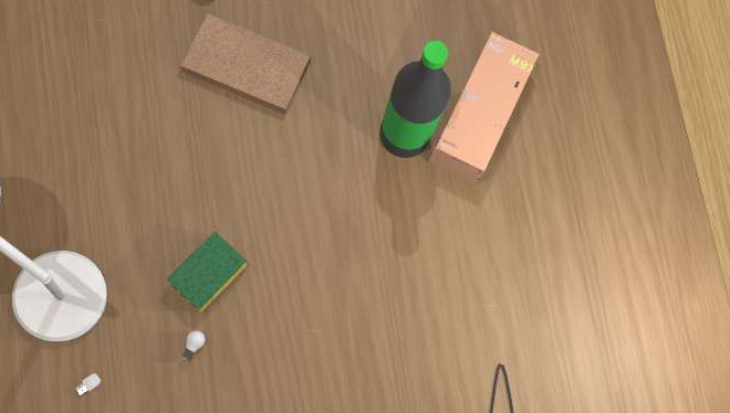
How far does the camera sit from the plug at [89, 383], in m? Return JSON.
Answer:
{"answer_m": 1.38}
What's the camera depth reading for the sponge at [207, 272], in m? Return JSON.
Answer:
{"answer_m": 1.40}
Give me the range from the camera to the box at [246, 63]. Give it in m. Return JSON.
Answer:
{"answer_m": 1.50}
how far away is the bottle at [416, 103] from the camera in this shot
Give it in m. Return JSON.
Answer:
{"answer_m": 1.32}
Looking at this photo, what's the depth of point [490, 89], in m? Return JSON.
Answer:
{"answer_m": 1.47}
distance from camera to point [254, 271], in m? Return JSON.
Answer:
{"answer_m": 1.45}
